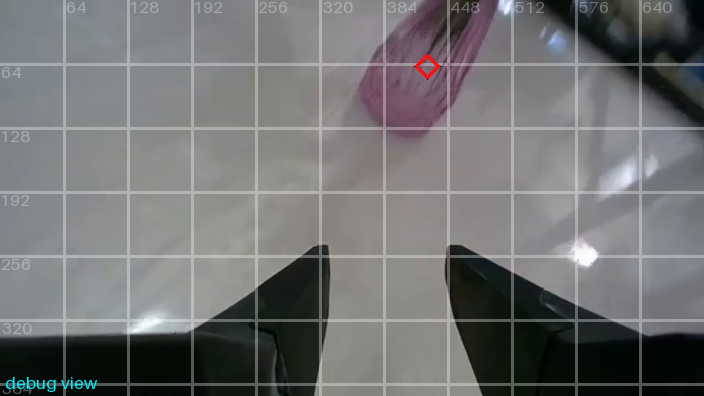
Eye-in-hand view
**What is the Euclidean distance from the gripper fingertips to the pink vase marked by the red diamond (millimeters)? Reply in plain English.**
The pink vase marked by the red diamond is 169 millimetres away.

